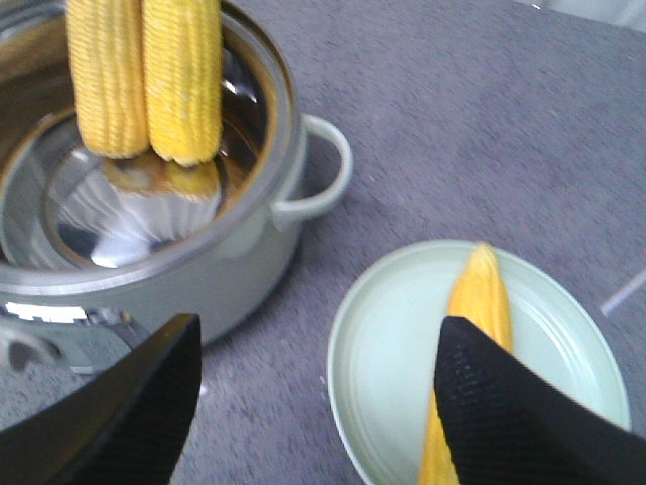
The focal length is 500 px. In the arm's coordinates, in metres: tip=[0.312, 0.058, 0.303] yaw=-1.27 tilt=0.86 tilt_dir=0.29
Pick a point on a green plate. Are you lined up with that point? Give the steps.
Green plate: at (384, 333)
Spot straight below the gripper: (307, 447)
Error right in the image ≈ 0.054 m
Error up in the image ≈ 0.075 m
Image right, in the arm's axes = (cos(yaw), sin(yaw)) = (cos(-1.27), sin(-1.27)) = (0.296, -0.955)
Image up, in the arm's axes = (-sin(yaw), cos(yaw)) = (0.955, 0.296)
Move = error right × image right + error up × image up = 0.054 × (0.296, -0.955) + 0.075 × (0.955, 0.296) = (0.088, -0.029) m
Target = tip + move = (0.312, 0.058) + (0.088, -0.029) = (0.400, 0.029) m
Length of the move = √(0.088² + (-0.029)²) = 0.093 m
Lined up (within 0.02 m)? 0.093 ≥ 0.02, so no
